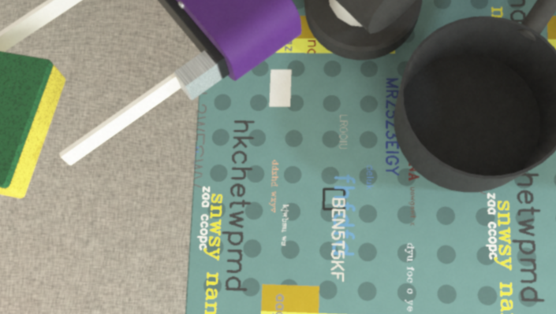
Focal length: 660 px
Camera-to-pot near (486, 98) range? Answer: 75.7 centimeters
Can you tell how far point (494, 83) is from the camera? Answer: 76.0 centimeters
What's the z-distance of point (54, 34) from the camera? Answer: 178.2 centimeters
